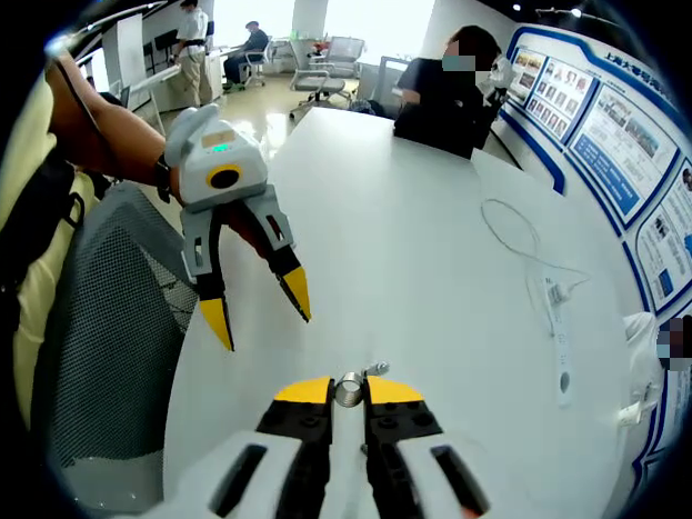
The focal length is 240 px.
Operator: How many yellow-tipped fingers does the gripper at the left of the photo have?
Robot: Two fingers
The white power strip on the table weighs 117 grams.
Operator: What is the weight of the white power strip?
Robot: 117 grams
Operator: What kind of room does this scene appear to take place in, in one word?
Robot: Office
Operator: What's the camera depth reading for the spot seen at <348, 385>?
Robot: 11.2 cm
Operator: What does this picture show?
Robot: Two grippers with yellow-tipped fingers are over a white table, one of them holding a small metal object, with people, office chairs and wall posters around.
